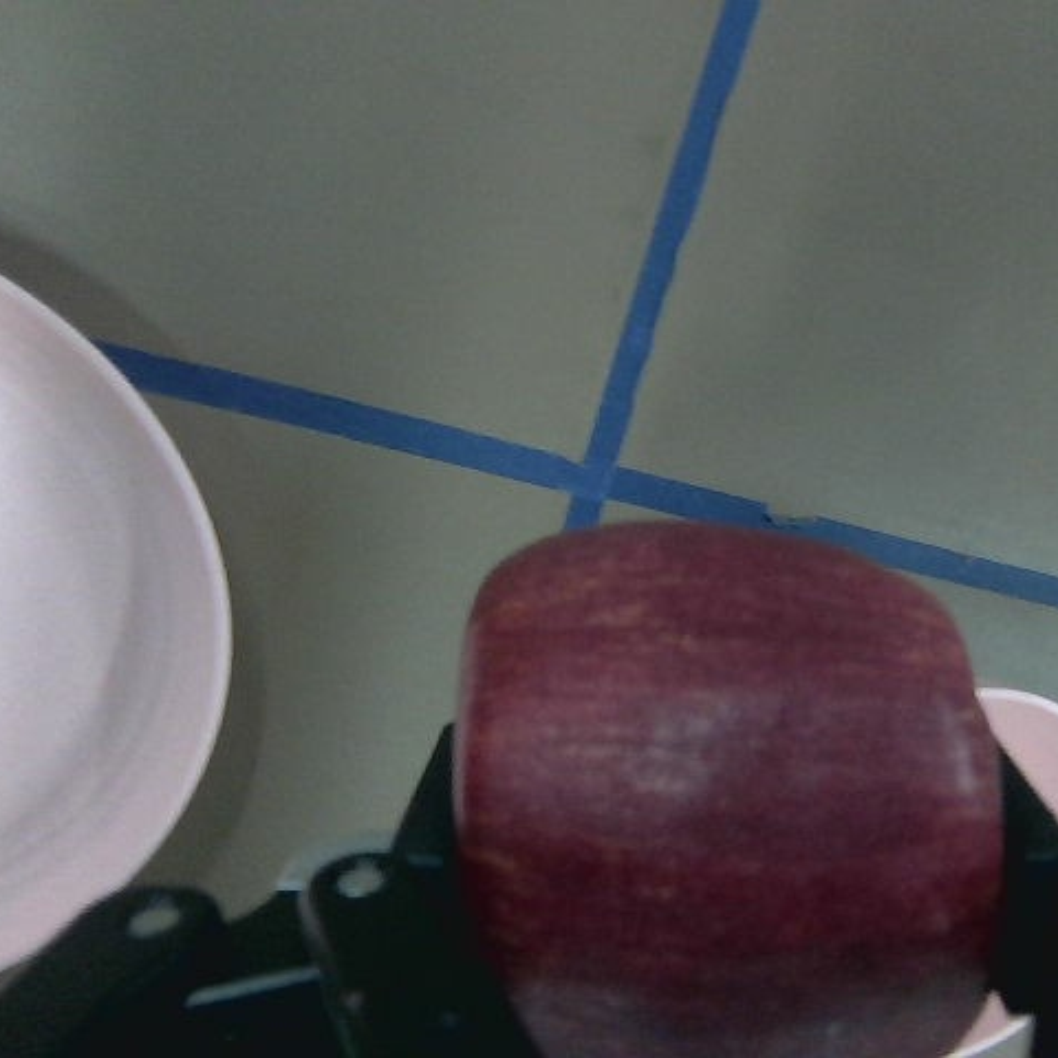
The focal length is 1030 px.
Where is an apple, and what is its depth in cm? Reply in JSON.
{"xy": [730, 781], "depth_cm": 11.2}
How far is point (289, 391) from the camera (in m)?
0.270
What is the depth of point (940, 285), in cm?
30.7
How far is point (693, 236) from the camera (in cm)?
28.7
